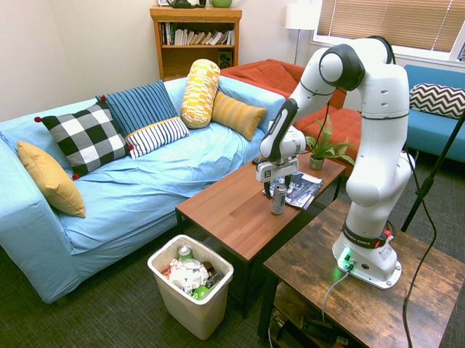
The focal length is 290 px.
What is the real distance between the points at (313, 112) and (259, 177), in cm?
36.9
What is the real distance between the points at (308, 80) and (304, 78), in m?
0.022
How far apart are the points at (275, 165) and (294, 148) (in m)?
0.160
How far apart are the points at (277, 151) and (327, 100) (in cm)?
23.2
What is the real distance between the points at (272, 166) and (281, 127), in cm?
26.0
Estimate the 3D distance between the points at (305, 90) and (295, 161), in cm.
40.5
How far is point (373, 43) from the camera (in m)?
0.717
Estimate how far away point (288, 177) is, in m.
1.251
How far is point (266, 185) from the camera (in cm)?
122.8
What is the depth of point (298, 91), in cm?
89.6
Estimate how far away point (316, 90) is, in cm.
85.2
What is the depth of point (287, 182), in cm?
126.0
